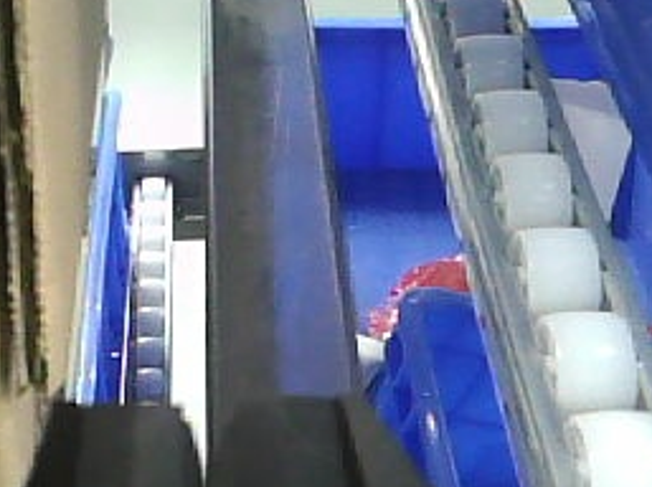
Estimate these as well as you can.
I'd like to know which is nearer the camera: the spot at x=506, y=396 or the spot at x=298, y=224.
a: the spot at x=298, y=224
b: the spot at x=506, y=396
a
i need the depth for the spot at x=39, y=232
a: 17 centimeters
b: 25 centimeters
a
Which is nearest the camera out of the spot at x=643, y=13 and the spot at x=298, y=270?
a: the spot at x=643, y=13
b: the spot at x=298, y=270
b
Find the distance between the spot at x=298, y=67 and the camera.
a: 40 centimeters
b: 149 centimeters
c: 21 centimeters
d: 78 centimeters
a
